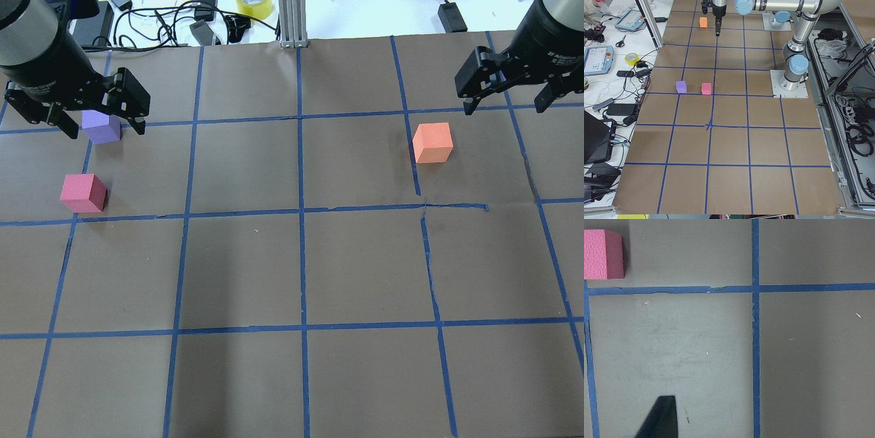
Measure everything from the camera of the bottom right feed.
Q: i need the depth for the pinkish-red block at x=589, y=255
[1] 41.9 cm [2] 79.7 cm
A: 1
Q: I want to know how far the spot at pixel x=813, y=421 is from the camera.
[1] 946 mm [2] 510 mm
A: 2
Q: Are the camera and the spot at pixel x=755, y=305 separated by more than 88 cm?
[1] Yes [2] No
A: 2
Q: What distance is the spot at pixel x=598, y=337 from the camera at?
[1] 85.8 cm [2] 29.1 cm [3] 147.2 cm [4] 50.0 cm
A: 4
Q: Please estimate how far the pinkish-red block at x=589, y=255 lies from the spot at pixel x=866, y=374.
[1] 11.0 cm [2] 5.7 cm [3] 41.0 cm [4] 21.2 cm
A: 3
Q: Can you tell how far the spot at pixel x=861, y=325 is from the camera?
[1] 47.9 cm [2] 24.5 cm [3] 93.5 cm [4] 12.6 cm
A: 1
